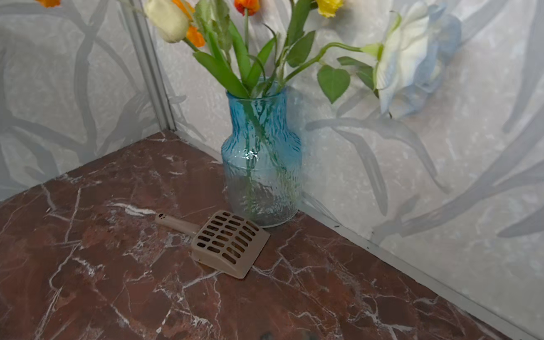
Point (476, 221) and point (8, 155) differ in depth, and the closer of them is point (476, 221).
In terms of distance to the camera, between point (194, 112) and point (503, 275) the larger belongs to point (194, 112).
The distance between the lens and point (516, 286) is 31 cm.
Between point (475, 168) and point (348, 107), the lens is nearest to point (475, 168).
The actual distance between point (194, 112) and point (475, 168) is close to 57 cm.
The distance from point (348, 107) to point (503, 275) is 27 cm.
